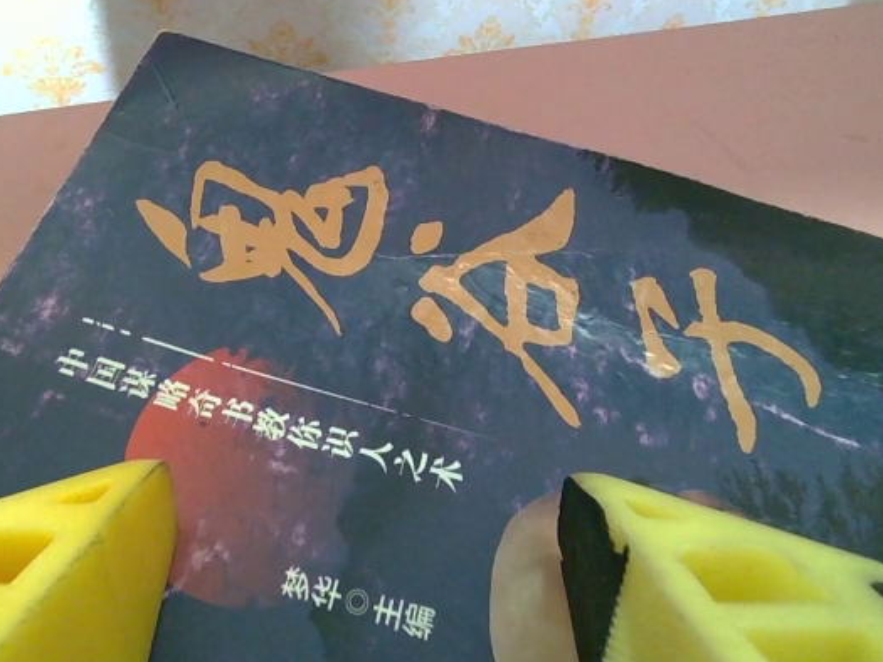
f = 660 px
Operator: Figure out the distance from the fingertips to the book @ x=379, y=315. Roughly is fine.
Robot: 4 cm
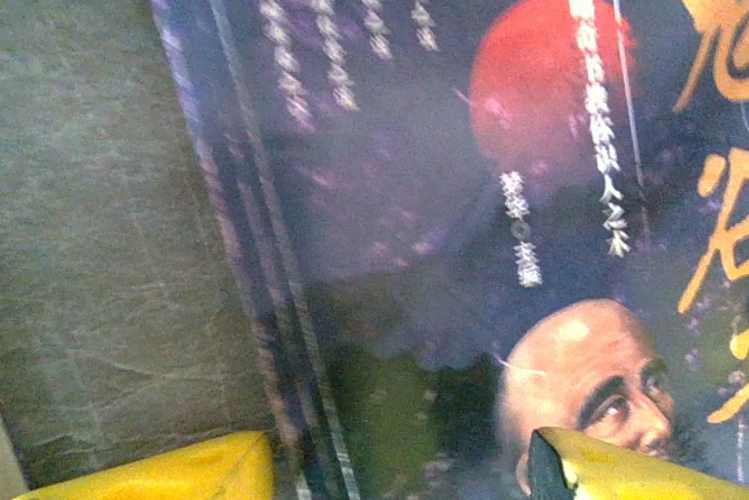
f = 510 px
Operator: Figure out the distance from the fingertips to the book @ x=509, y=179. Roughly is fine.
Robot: 6 cm
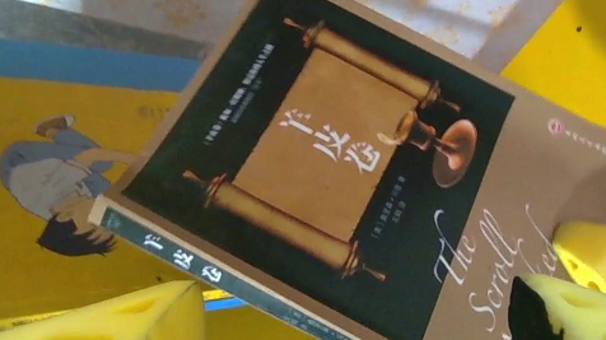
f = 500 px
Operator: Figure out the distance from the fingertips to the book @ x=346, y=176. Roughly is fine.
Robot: 13 cm
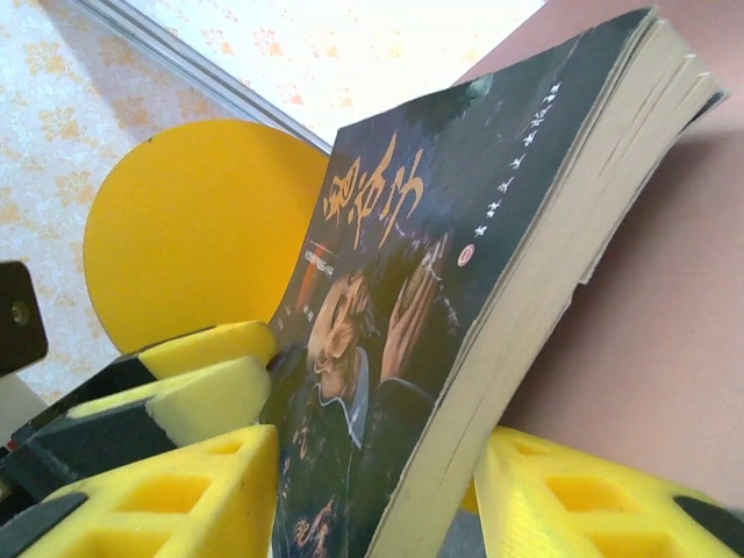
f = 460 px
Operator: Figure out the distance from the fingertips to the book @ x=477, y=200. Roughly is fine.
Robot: 6 cm
